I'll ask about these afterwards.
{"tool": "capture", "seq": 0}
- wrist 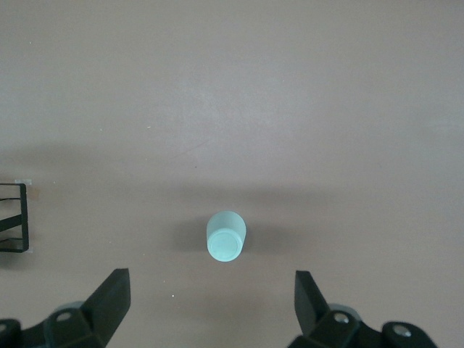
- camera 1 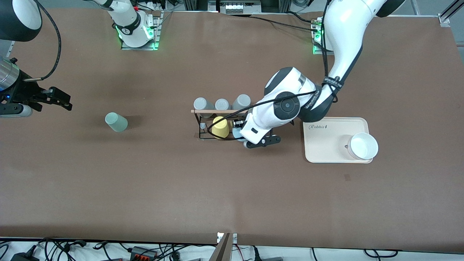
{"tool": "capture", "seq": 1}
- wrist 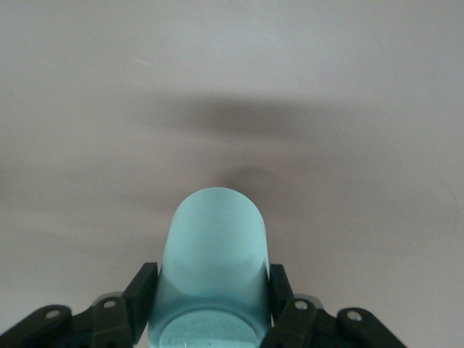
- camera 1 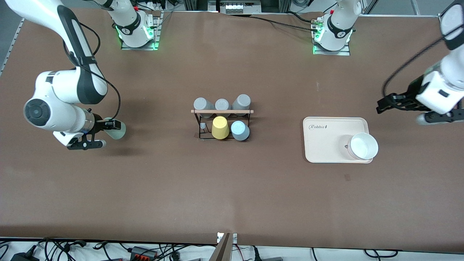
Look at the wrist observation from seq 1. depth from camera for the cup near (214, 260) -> The camera is 13.3 centimeters from the cup near (214, 260).
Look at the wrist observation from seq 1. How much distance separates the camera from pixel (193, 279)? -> 12.3 centimeters or so.
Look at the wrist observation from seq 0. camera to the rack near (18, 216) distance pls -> The depth is 51.2 centimeters.
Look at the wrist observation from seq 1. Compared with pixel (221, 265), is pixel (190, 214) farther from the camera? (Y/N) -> Y
